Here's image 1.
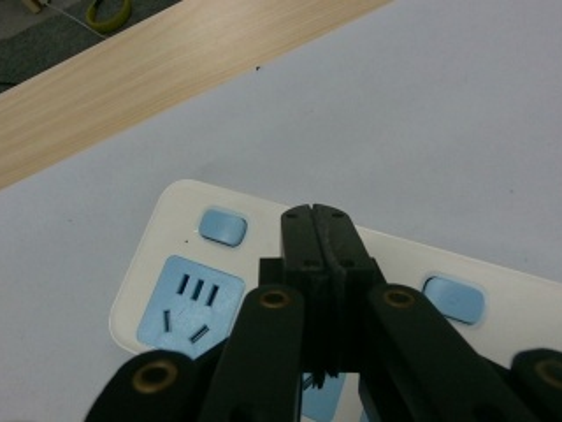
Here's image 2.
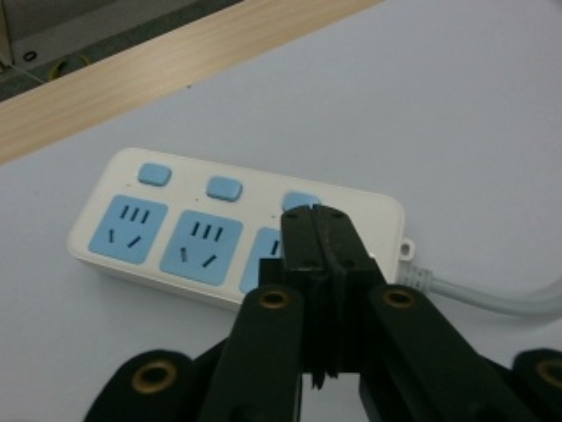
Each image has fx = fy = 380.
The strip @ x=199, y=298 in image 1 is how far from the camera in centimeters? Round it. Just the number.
14

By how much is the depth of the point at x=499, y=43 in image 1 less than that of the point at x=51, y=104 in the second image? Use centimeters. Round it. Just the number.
14

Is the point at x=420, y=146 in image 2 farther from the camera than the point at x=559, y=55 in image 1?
yep

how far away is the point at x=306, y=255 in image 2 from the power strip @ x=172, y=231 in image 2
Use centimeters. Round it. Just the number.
12

